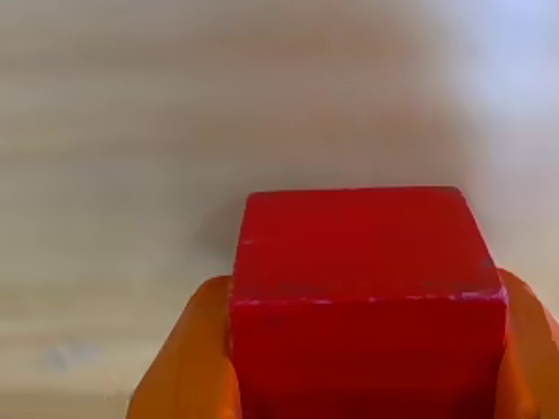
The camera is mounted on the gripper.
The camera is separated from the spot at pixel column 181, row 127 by 0.145 meters.
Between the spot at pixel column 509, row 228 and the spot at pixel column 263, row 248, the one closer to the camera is the spot at pixel column 263, row 248.
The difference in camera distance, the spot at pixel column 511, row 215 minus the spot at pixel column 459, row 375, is 0.039 meters.
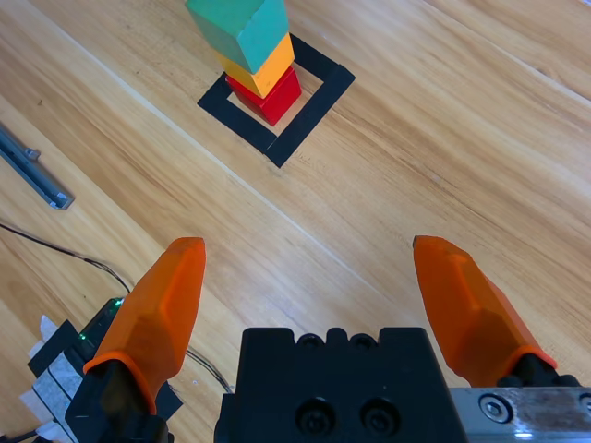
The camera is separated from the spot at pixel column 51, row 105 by 0.357 meters.
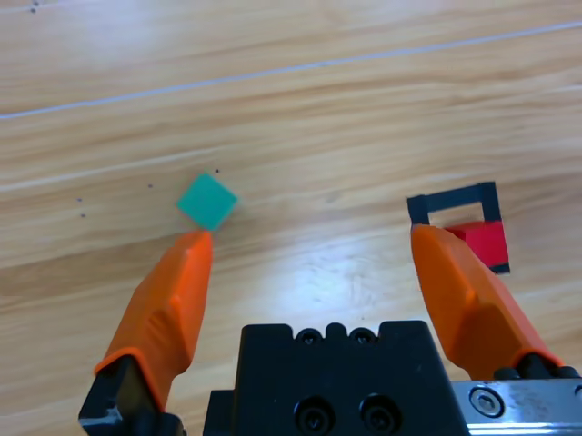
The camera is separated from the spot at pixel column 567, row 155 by 0.394 meters.
